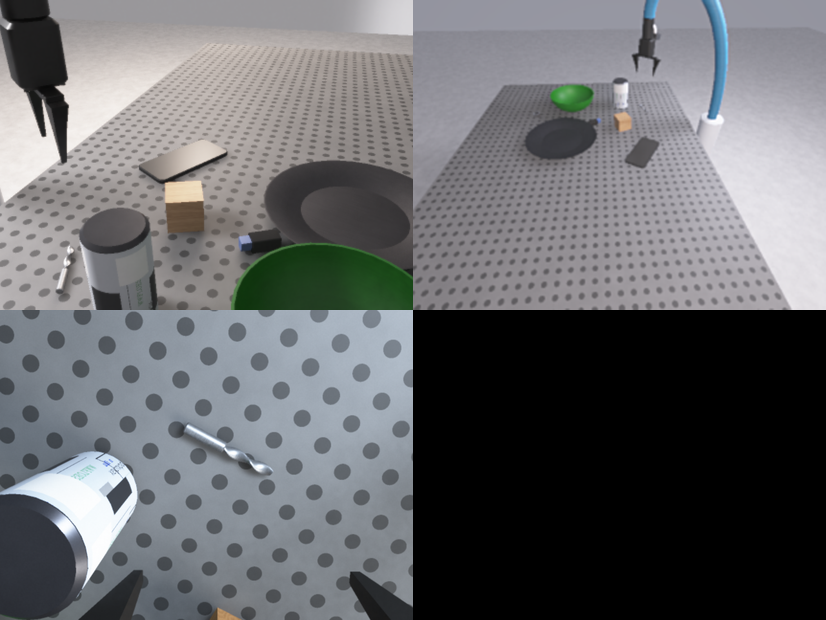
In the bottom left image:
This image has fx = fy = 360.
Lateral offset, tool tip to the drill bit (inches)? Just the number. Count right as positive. -0.2
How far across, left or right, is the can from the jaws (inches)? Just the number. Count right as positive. -3.2
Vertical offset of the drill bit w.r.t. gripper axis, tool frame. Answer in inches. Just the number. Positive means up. +0.6
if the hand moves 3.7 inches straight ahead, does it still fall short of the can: no
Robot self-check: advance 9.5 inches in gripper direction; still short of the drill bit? no
